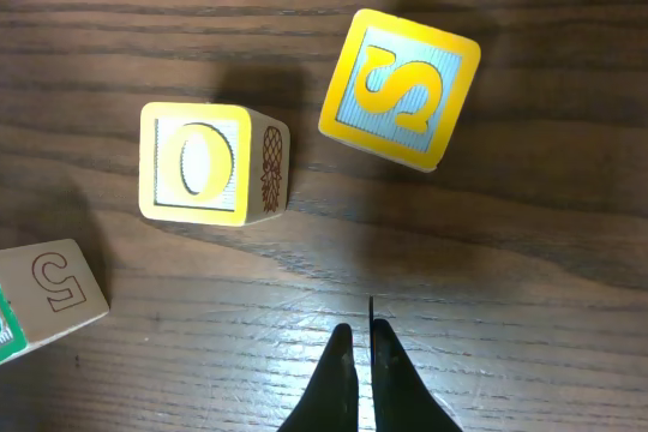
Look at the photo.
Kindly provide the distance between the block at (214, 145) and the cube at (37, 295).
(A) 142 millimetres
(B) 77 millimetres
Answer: B
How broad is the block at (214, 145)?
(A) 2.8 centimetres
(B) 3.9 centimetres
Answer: B
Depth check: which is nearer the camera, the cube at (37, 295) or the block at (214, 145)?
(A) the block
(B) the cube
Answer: A
